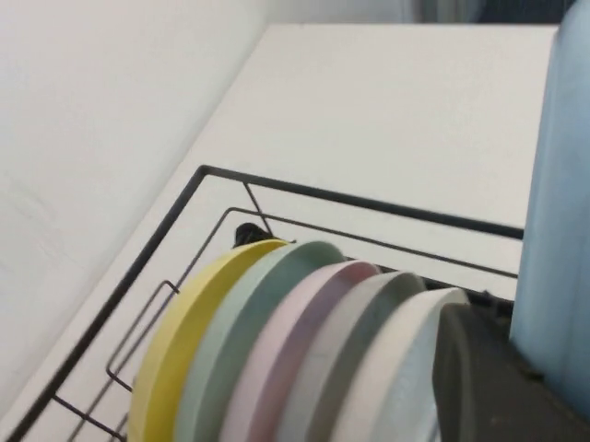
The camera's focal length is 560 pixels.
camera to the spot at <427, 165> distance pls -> roughly 55.2cm
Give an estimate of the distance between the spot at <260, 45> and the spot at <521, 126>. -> roughly 38.0cm
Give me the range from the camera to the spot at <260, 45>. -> roughly 76.8cm
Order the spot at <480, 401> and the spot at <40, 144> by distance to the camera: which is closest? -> the spot at <480, 401>
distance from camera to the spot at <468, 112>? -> roughly 57.2cm
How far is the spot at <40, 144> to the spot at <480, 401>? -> roughly 52.1cm
